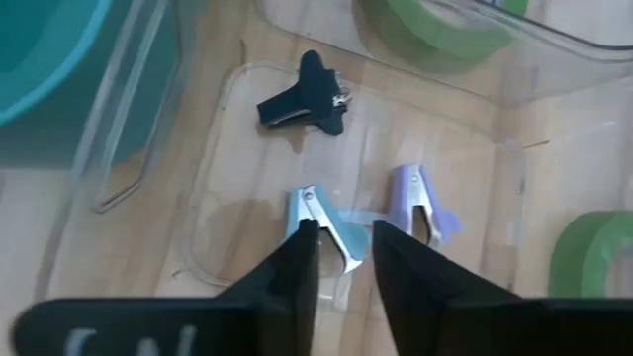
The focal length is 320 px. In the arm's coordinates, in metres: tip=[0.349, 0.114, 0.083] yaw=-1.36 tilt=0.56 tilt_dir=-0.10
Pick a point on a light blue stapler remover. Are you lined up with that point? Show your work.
Light blue stapler remover: at (311, 206)
Going straight down, the gripper lands at: (308, 239)
Gap right in the picture ≈ -0.001 m
Gap up in the picture ≈ 0.019 m
Picture right, in the arm's axes = (cos(yaw), sin(yaw)) = (cos(-1.36), sin(-1.36)) = (0.209, -0.978)
Picture up, in the arm's axes = (-sin(yaw), cos(yaw)) = (0.978, 0.209)
Move = gap right * picture right + gap up * picture up = -0.001 * (0.209, -0.978) + 0.019 * (0.978, 0.209) = (0.018, 0.005) m
Goal = tip + move = (0.349, 0.114) + (0.018, 0.005) = (0.367, 0.119) m
Length of the move = sqrt(0.018^2 + 0.005^2) = 0.019 m
Lined up (within 0.02 m)? 0.019 < 0.02, so yes
